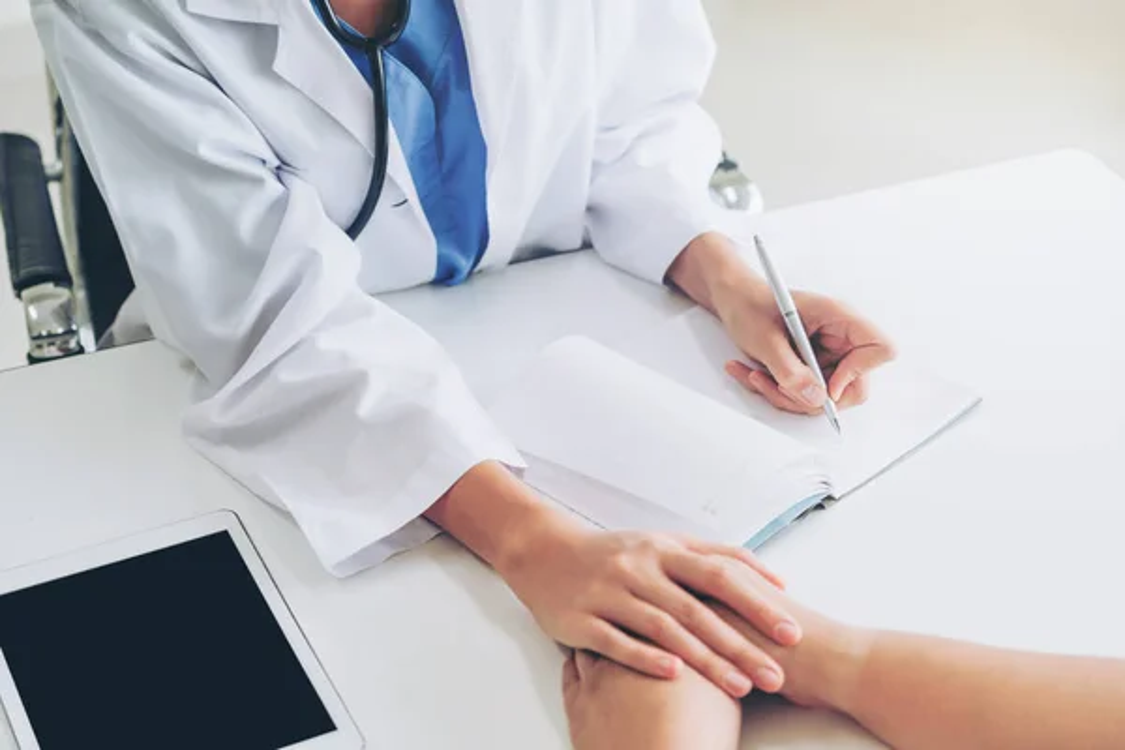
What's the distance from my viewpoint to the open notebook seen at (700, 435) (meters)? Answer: around 1.050 meters
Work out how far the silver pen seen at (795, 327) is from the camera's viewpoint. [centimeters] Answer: around 113.1 centimeters
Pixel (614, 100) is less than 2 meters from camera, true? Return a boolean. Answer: true
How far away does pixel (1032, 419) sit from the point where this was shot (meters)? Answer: around 1.112 meters
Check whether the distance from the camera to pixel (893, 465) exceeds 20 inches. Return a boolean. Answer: true
